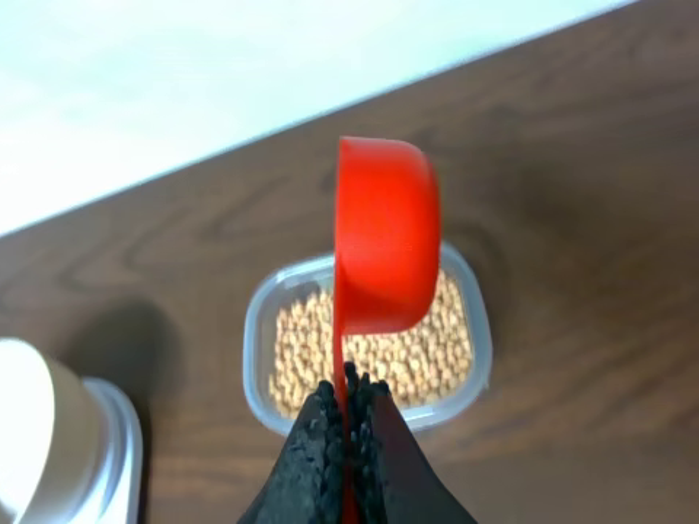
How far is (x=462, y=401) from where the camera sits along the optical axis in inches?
10.44

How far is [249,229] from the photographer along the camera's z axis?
466mm

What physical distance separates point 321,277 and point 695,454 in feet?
0.82

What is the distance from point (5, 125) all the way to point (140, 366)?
0.28 metres

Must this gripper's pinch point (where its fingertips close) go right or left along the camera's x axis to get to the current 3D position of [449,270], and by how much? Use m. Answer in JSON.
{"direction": "right", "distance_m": 0.068}

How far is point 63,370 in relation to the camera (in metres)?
0.36

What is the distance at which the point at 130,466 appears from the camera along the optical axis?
37.1cm

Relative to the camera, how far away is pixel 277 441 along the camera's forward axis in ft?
1.19

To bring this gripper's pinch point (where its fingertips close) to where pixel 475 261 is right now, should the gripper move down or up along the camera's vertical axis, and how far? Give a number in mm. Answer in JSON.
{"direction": "up", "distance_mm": 35}

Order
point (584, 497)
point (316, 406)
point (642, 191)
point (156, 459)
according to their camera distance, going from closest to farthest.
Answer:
point (316, 406)
point (584, 497)
point (642, 191)
point (156, 459)

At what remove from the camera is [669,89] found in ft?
1.25

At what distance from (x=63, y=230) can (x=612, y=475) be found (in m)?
0.60

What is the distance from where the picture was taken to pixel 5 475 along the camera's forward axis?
0.38 m

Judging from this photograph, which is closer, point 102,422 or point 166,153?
point 102,422

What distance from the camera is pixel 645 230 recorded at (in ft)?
1.11

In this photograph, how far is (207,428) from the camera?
1.267 ft

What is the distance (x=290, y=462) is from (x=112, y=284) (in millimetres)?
490

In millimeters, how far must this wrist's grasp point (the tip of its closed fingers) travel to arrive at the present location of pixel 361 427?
17

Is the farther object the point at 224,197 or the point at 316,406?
the point at 224,197

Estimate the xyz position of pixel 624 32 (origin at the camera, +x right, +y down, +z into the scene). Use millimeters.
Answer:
(242, -202, 419)

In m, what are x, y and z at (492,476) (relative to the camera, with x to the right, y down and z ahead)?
(0.092, 0.137, 0.304)

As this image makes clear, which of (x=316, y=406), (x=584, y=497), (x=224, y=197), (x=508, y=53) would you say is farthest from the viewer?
(x=224, y=197)

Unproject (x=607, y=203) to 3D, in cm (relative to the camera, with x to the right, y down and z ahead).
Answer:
(19.3, -4.4, 35.7)

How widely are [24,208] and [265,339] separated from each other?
43.3 centimetres

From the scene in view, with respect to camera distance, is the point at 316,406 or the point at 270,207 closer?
the point at 316,406

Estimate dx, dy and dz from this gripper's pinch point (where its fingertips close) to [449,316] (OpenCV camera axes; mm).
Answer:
(67, 1, 211)

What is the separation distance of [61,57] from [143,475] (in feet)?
1.21
